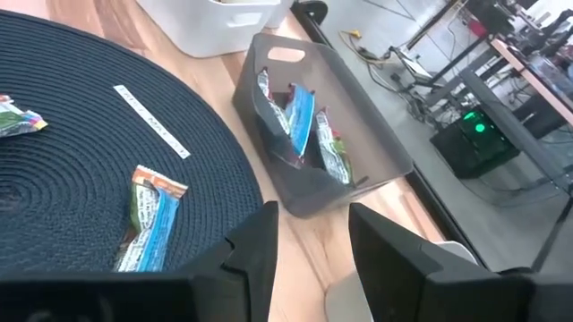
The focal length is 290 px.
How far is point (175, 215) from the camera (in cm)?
23.6
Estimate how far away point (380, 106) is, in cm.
271.5
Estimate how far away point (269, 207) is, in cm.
10.0
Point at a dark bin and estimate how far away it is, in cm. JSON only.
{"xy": [311, 191], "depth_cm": 27.2}
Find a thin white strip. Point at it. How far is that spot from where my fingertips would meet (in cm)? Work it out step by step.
Where the fingertips would meet: pixel (315, 212), depth ~ 10.9 cm
Thin white strip: pixel (120, 88), depth ~ 27.7 cm
Forward = object depth - fingertip depth = 27.7 - 10.9 = 16.8 cm
Right of the fingertips ~ -17.0 cm
Down from the fingertips ~ -8.9 cm
Total distance = sqrt(forward**2 + right**2 + down**2) = sqrt(16.8**2 + (-17.0)**2 + (-8.9)**2) = 25.5 cm
